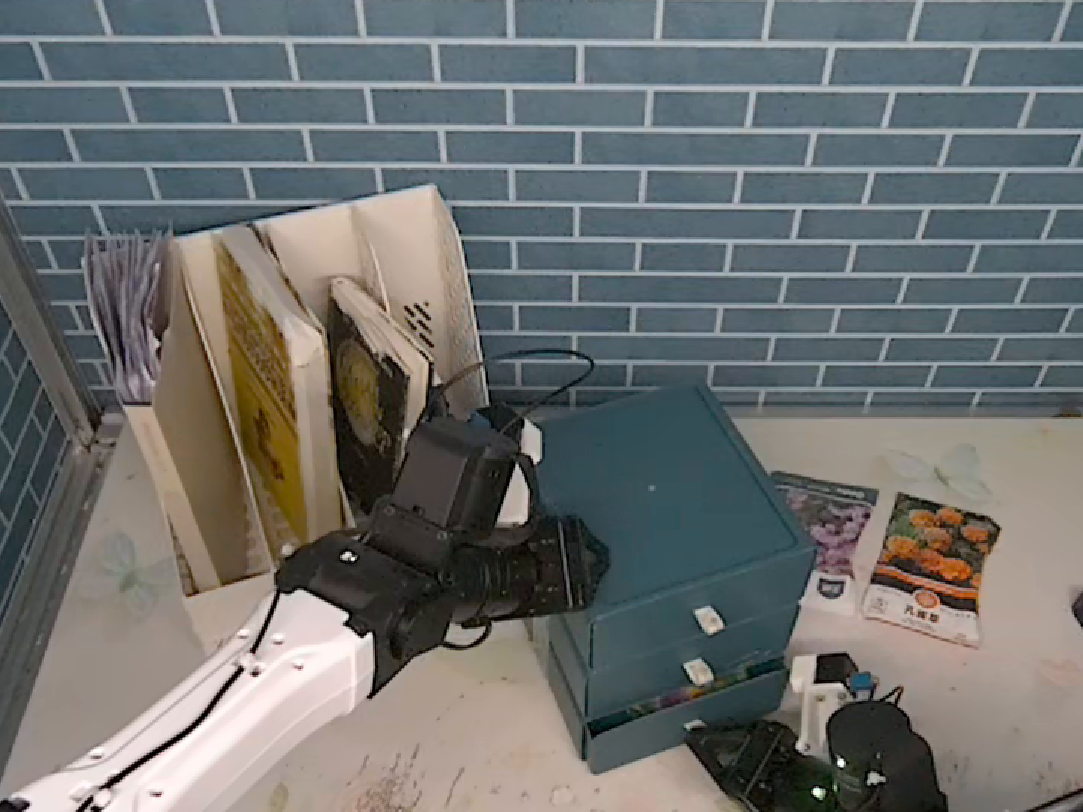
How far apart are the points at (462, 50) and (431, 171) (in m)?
0.125
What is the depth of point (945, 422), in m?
1.259
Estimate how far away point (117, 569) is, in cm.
110.7
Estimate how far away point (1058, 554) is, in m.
1.126
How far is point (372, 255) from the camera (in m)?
1.076
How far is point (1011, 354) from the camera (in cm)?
122.3
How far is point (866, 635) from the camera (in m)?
1.065
